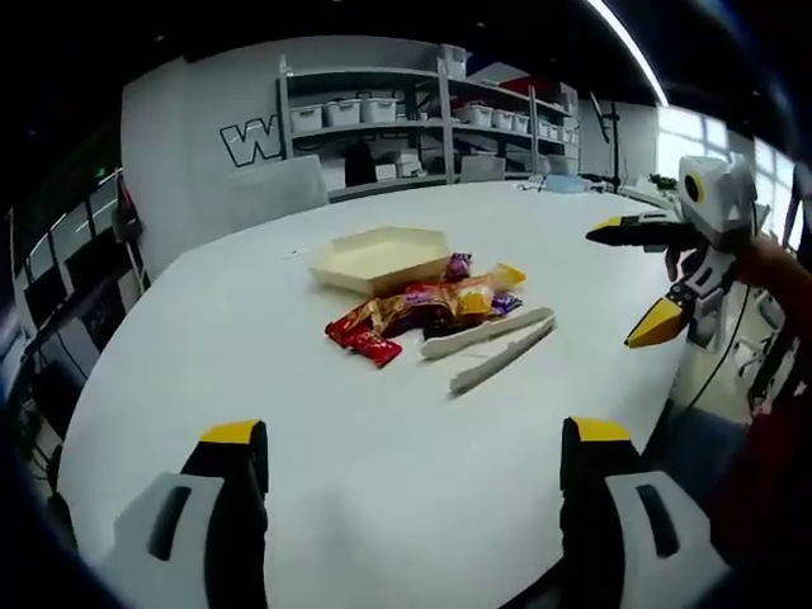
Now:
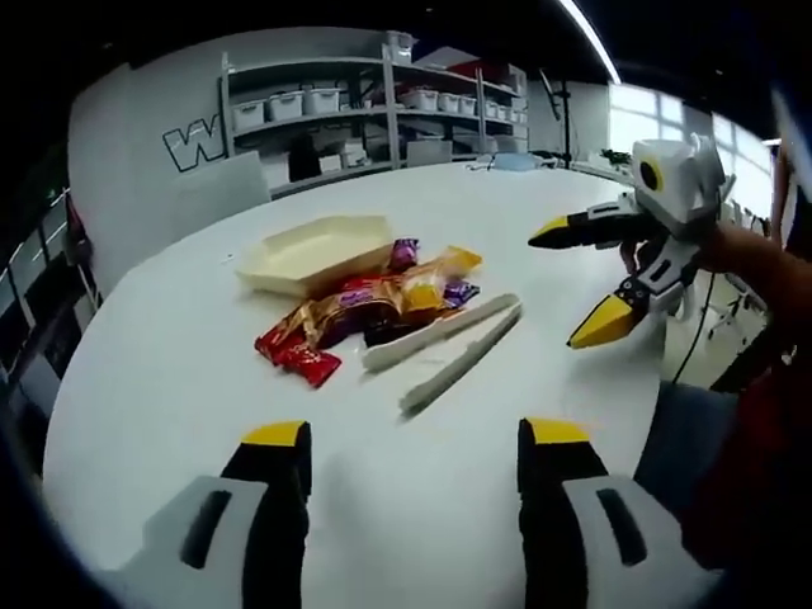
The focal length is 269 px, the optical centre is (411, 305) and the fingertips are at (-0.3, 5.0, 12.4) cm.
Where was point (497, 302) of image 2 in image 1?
[536, 314]
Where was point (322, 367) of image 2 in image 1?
[386, 352]
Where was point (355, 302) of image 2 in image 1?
[418, 302]
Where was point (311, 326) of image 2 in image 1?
[378, 318]
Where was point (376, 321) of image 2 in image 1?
[434, 320]
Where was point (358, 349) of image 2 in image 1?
[417, 340]
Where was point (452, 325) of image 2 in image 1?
[496, 328]
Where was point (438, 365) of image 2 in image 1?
[483, 359]
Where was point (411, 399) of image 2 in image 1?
[460, 381]
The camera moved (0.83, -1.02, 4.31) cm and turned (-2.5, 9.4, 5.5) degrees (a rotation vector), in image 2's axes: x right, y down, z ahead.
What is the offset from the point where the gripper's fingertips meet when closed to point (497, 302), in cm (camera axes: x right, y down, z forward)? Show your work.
In image 1: (536, 314)
Lens distortion: too large to triangulate
Depth ~ 22.9 cm
Right of the camera ~ 7.6 cm
Down from the camera ~ -0.3 cm
Offset = (right, down, depth) - fingertips = (7.6, -0.3, 22.9) - (-0.3, 5.0, 12.4) = (7.9, -5.3, 10.5) cm
Is that point where the fingertips would close? no
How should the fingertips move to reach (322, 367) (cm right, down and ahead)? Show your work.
In image 1: (386, 352)
Lens distortion: too large to triangulate
Depth ~ 17.8 cm
Right of the camera ~ -6.2 cm
Down from the camera ~ 4.3 cm
Offset = (right, down, depth) - fingertips = (-6.2, 4.3, 17.8) - (-0.3, 5.0, 12.4) = (-5.9, -0.7, 5.4) cm
Is that point where the fingertips would close? no
